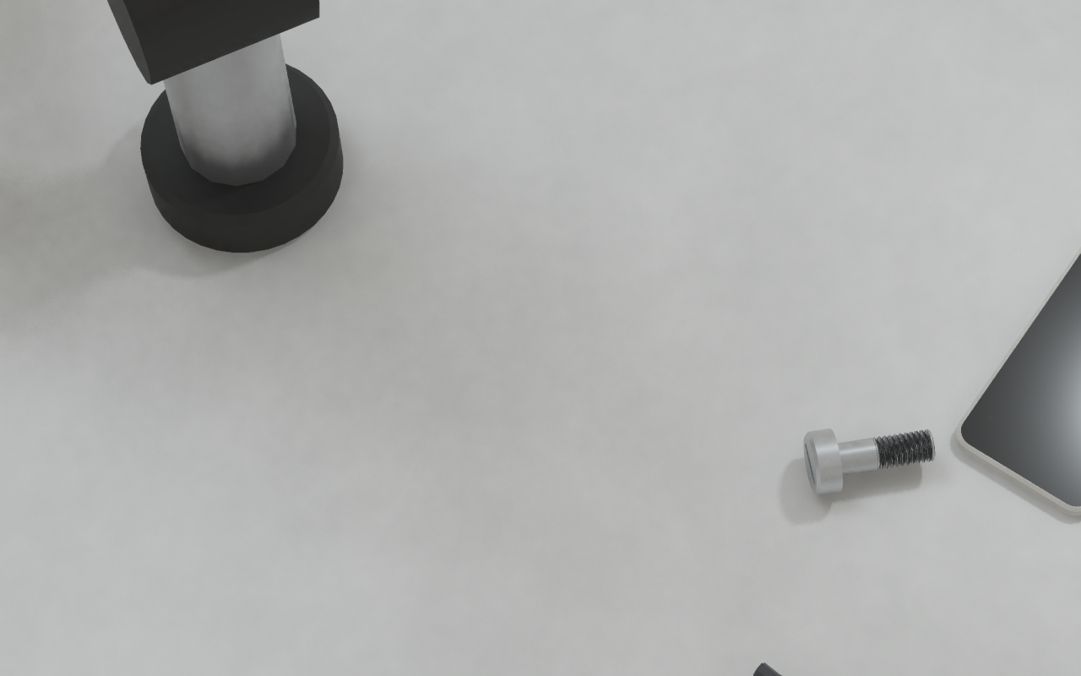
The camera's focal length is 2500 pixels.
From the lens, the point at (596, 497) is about 119.4cm away.
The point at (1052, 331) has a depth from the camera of 122.3cm.
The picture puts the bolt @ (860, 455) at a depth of 117.8cm.
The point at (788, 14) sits 131.9cm from the camera.
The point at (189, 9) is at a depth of 109.0cm.
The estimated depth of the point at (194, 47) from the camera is 110.3cm.
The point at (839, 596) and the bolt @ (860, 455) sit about 6.7cm from each other.
